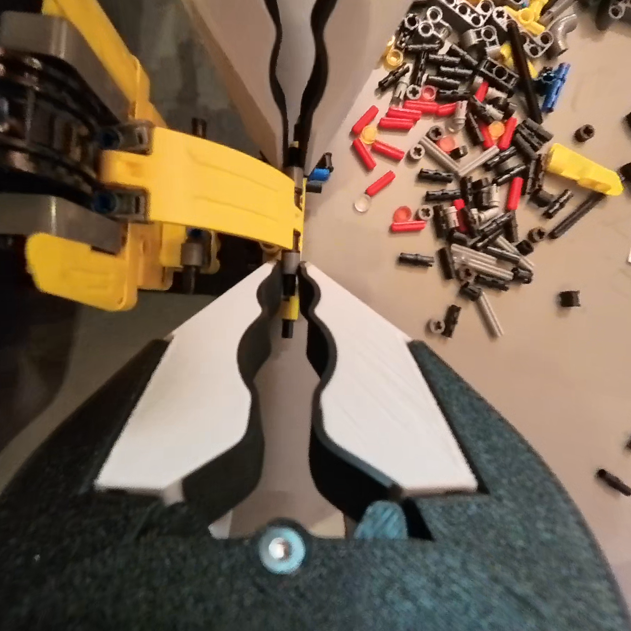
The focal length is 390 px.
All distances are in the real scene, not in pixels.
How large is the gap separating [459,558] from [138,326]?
0.535 feet

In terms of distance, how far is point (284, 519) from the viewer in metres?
0.18

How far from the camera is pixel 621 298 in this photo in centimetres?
20.7

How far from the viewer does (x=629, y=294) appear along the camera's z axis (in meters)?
0.21

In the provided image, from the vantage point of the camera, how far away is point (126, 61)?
0.309ft

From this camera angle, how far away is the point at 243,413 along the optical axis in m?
0.08

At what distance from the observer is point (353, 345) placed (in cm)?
9.6

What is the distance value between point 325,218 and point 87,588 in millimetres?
165

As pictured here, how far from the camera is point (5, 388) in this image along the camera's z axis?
170 millimetres

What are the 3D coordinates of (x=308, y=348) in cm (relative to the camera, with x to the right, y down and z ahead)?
(-0.3, 1.0, 11.5)

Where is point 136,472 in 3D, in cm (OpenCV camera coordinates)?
(-3.1, 2.7, 6.5)

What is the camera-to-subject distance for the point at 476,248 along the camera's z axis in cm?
19.3

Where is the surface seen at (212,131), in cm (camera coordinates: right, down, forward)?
(-5.0, -8.8, 18.0)

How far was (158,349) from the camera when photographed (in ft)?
0.30
